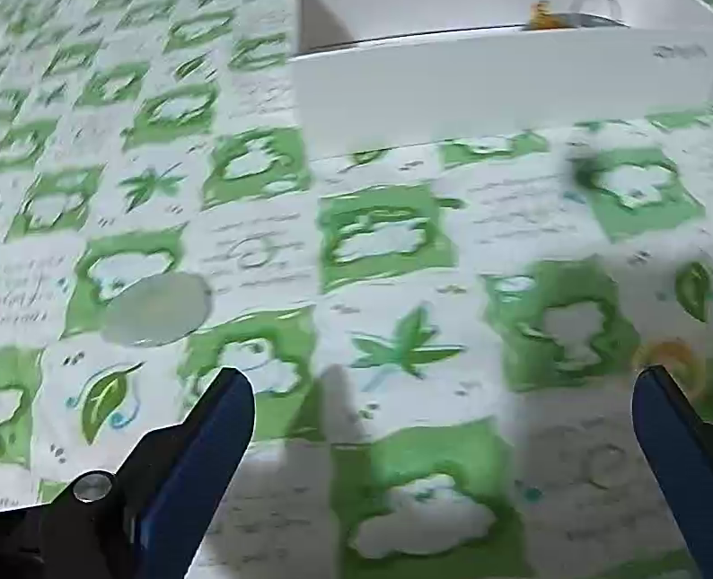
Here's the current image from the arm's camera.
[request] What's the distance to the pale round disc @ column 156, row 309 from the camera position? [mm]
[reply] ~174 mm.
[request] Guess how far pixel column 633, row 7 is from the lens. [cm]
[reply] ~24.3 cm.
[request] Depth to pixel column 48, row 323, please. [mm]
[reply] ~176 mm.
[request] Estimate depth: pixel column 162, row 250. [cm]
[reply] ~19.1 cm.
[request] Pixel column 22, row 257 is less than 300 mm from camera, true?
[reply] Yep.
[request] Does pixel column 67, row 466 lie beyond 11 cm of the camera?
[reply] Yep.
